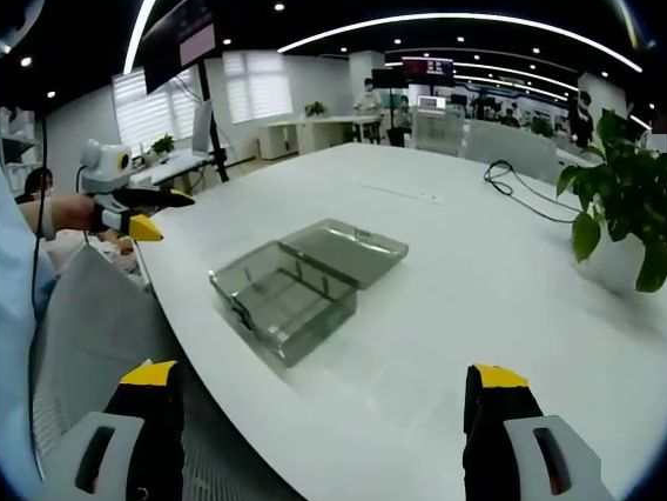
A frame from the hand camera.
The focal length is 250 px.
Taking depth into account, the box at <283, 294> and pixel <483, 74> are 679.4 cm apart.
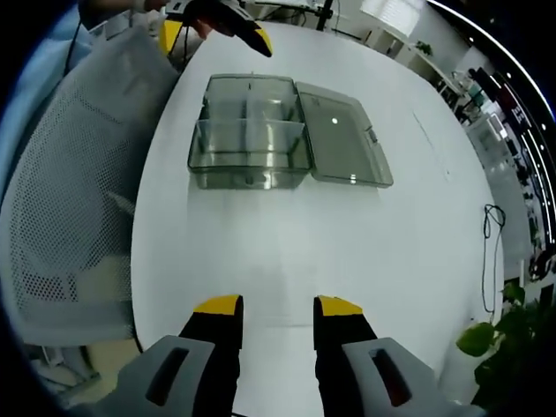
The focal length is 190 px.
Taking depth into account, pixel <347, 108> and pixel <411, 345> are 37.8 cm apart.
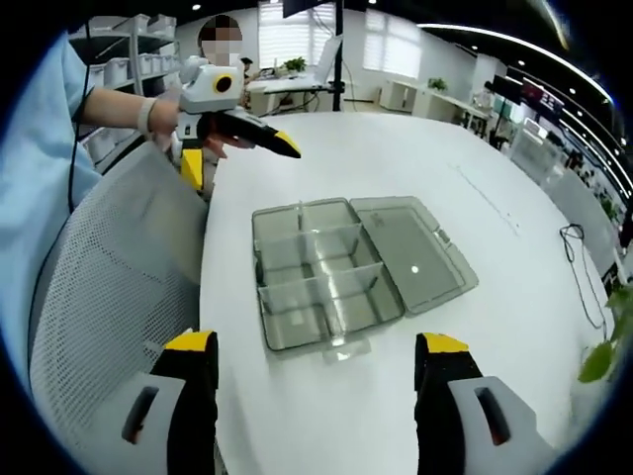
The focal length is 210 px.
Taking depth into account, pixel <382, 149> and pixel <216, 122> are 39.4 cm apart.
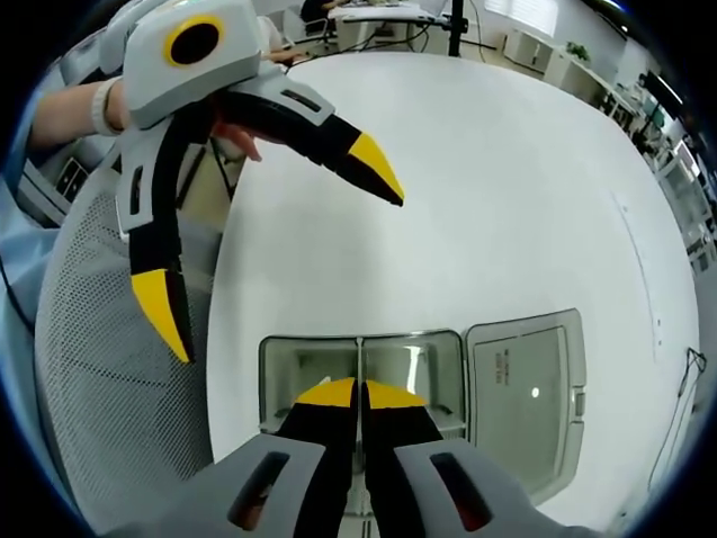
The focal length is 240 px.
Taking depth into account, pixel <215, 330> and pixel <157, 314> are 11.1 cm apart.
